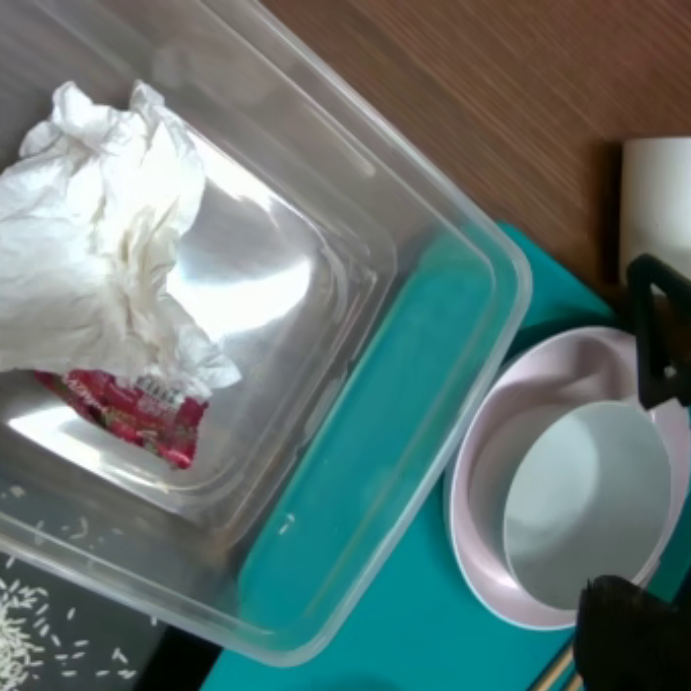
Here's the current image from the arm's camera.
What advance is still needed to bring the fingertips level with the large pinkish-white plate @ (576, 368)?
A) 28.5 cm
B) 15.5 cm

A)

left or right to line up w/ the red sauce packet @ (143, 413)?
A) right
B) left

B)

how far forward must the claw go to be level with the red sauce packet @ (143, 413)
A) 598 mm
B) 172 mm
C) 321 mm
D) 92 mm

B)

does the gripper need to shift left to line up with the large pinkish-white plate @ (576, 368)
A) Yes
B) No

B)

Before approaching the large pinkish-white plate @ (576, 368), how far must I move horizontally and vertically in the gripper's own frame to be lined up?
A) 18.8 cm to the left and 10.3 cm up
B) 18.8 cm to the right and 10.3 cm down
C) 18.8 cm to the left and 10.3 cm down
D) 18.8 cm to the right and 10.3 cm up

B)

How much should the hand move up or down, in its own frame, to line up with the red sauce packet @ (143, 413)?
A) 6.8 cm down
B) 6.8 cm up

A)

